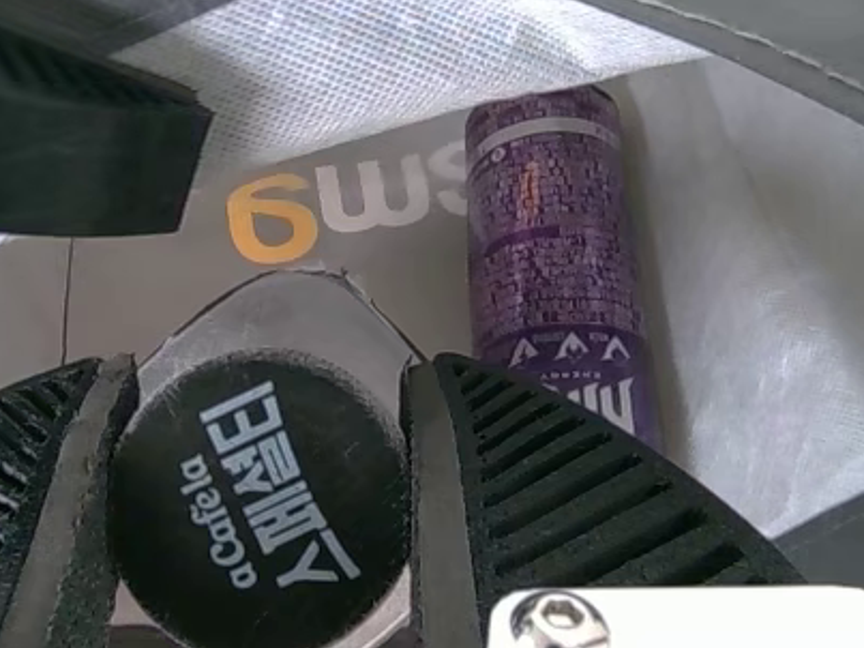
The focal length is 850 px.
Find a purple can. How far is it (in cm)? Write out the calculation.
Position in the image: (552, 249)
Opposite edges: (469, 286), (635, 265)
Apparent span = √((635 - 469)² + (286 - 265)²) = 167 px
Real span ≈ 6.0 cm
Distance from the camera = focal length × real span / apparent span = 850 × 6.0 / 167 = 30.5 cm
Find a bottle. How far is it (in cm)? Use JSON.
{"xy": [260, 511], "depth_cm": 10.2}
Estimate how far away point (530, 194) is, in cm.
30.9
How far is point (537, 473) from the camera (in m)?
0.091
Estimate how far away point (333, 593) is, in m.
0.104
